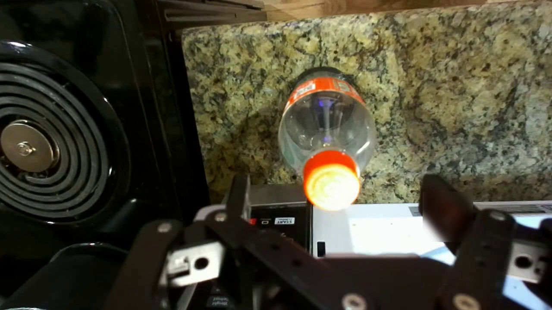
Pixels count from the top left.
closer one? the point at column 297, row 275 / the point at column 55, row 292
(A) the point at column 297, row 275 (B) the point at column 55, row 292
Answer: A
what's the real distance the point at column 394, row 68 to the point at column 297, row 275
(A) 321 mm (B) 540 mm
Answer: A
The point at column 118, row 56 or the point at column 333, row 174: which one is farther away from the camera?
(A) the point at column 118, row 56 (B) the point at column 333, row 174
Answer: A
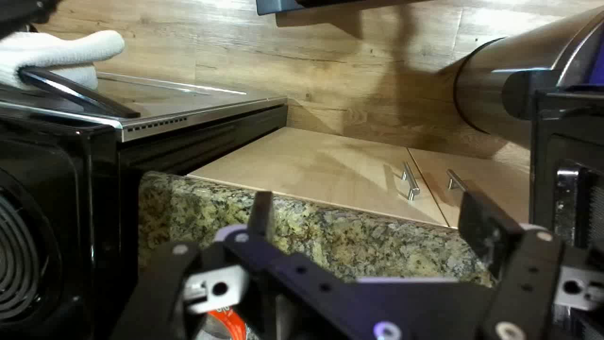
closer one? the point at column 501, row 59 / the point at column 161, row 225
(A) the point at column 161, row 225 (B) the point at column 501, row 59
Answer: A
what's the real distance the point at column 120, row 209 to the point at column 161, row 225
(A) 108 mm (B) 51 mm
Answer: B
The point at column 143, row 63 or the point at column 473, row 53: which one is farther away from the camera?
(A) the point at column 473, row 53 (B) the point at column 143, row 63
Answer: B
